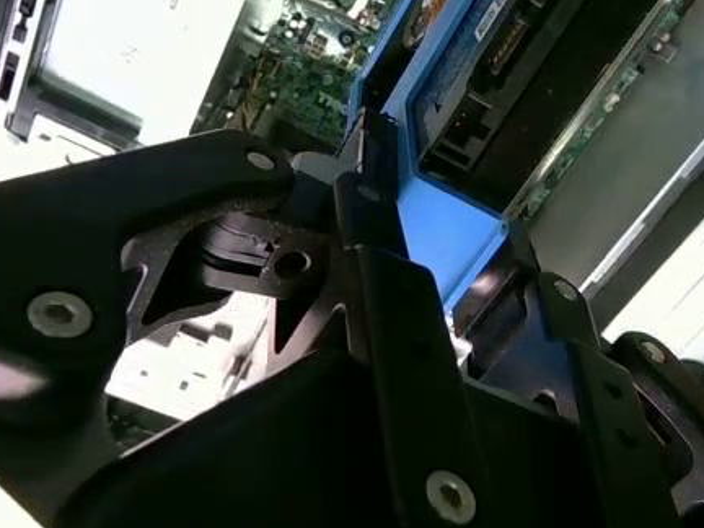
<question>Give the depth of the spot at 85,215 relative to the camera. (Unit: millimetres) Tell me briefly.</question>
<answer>The estimated depth of the spot at 85,215 from the camera is 82 millimetres.</answer>
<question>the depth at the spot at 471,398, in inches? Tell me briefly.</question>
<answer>The spot at 471,398 has a depth from the camera of 3.4 inches.</answer>
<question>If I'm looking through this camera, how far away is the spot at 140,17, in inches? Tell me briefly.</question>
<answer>Relative to the camera, the spot at 140,17 sits at a depth of 12.0 inches.</answer>
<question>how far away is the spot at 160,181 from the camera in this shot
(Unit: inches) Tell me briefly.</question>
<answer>Relative to the camera, the spot at 160,181 sits at a depth of 3.6 inches.</answer>
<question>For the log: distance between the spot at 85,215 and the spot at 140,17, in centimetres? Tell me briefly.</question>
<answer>The real-world distance between the spot at 85,215 and the spot at 140,17 is approximately 25.8 centimetres.</answer>
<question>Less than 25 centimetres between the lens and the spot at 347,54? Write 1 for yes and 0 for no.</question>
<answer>0</answer>
